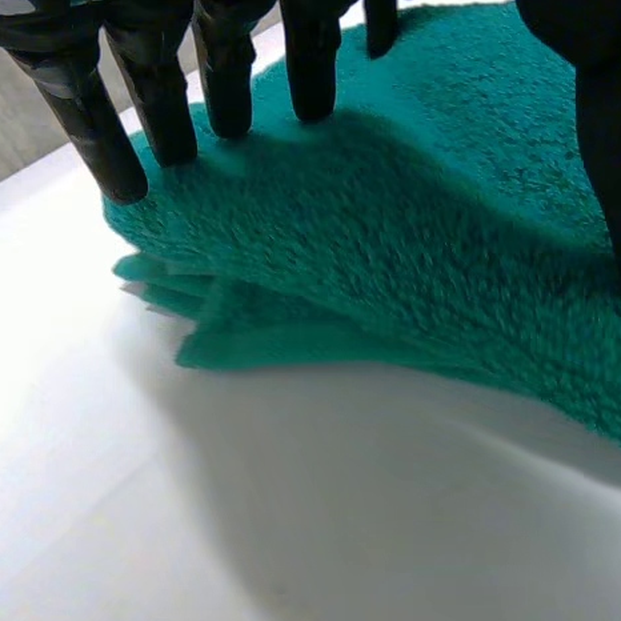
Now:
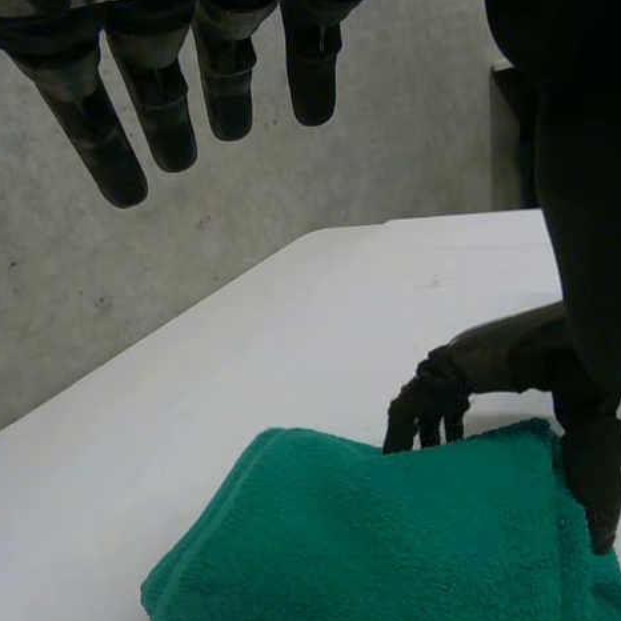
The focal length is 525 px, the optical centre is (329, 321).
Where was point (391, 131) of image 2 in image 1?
out of view
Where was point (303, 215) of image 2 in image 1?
out of view
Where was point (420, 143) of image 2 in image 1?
out of view
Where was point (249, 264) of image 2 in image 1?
out of view
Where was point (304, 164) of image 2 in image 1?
out of view
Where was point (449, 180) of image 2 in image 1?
out of view
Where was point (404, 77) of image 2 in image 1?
out of view
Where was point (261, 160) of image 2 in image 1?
out of view
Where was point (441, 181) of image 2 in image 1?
out of view
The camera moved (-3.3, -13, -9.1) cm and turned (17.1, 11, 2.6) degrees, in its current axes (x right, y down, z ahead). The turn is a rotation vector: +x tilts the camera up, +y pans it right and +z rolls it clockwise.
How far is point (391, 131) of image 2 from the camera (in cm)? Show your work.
Same point in image 1: out of view, so can't triangulate
Estimated depth ≈ 121.2 cm
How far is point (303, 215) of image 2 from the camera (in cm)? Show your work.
Same point in image 1: out of view, so can't triangulate
Estimated depth ≈ 100.6 cm
